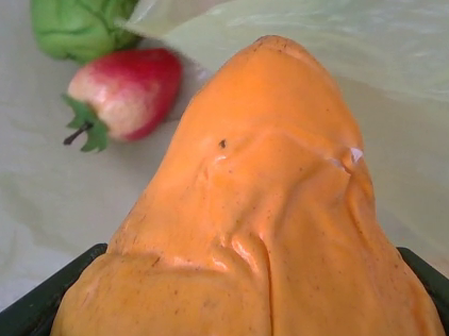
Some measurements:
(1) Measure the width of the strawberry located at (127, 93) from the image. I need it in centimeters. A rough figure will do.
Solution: That'd be about 7cm.
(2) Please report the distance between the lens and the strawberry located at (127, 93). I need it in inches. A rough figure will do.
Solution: Maybe 10in.
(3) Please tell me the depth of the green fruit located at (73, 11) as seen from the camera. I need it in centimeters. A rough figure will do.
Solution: Roughly 26cm from the viewpoint.
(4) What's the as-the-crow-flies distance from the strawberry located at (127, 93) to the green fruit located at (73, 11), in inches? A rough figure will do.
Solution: 3in
